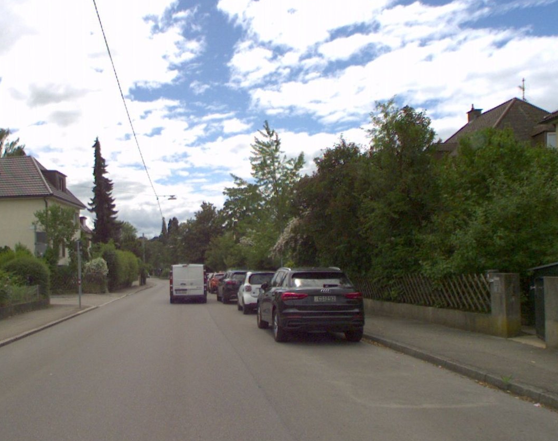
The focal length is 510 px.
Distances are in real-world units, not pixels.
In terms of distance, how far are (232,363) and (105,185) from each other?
167 feet

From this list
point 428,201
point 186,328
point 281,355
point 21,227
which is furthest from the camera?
point 21,227

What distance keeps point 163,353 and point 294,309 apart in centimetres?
294

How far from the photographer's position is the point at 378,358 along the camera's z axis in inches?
348

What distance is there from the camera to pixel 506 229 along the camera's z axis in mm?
11300

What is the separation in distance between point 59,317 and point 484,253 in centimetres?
1243

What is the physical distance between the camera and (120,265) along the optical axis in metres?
41.4

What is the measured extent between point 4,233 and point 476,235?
34861mm

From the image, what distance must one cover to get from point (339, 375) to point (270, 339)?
12.6 feet

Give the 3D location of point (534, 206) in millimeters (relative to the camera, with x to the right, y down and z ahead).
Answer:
(5239, -212, 12317)

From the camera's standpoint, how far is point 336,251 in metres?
18.9

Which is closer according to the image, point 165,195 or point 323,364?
point 323,364

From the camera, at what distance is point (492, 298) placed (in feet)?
34.9

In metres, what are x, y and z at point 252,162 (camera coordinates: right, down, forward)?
(-2.18, -3.93, 36.51)

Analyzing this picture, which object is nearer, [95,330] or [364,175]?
[95,330]

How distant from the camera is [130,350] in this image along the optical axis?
29.1 feet

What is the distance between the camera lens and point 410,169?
14755 mm

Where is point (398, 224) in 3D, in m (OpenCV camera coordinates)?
(3.17, 0.16, 15.46)

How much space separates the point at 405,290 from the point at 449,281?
218 cm

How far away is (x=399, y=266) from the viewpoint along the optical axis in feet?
49.9

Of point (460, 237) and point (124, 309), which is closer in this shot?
point (460, 237)

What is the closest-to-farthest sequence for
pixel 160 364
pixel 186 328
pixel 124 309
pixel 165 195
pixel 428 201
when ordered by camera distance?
1. pixel 160 364
2. pixel 186 328
3. pixel 428 201
4. pixel 124 309
5. pixel 165 195

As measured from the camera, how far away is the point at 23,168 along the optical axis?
39.0 meters
